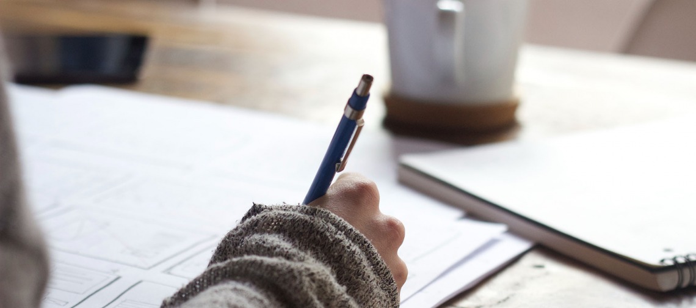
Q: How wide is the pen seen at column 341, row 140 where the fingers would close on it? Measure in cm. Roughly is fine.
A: I'd put it at 1 centimetre.
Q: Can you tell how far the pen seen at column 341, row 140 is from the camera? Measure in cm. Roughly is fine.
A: Its depth is about 55 centimetres.
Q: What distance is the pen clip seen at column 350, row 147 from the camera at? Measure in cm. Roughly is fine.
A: About 56 centimetres from the camera.
